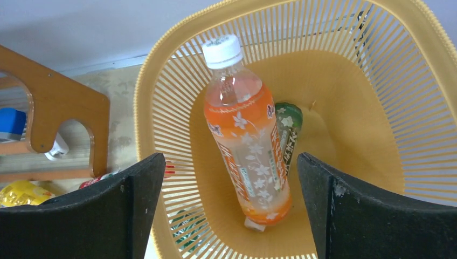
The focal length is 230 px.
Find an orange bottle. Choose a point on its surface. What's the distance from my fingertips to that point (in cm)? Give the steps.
Where the fingertips would meet: pixel (230, 157), depth ≈ 15.0 cm
Orange bottle: pixel (245, 135), depth ≈ 20.0 cm
Forward = object depth - fingertip depth = 20.0 - 15.0 = 5.0 cm
Right of the fingertips ≈ 1.2 cm
Down from the fingertips ≈ -1.4 cm
Straight-line distance = √(forward² + right² + down²) = √(5.0² + 1.2² + (-1.4)²) = 5.3 cm
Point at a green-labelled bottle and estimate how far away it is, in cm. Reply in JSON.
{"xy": [288, 135], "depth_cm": 37.7}
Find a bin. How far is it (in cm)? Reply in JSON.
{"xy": [350, 108], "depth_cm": 33.0}
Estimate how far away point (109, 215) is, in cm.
8.3
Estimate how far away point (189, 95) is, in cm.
25.5
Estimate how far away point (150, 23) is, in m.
0.461
